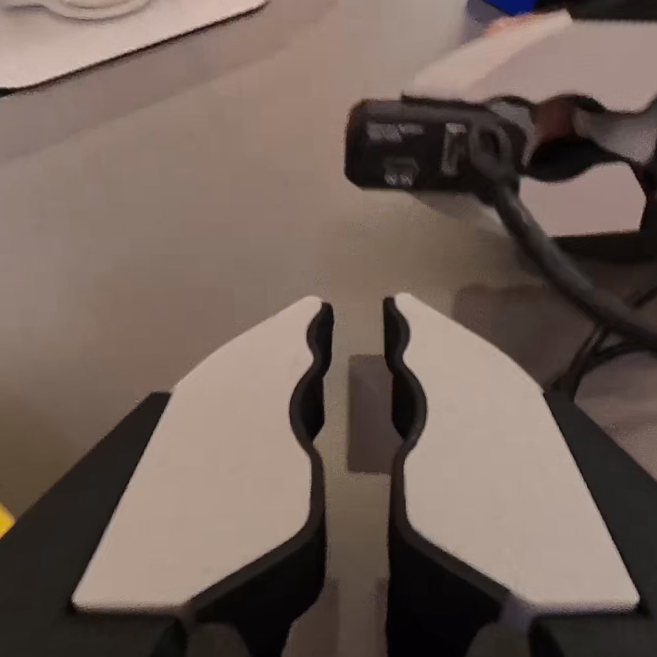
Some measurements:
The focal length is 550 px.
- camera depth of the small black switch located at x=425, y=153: 6.3 inches
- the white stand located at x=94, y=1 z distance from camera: 17.0 inches
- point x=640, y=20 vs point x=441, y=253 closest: point x=640, y=20
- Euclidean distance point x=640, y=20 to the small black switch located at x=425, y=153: 3.3 inches
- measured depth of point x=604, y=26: 6.7 inches
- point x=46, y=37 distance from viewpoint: 16.4 inches
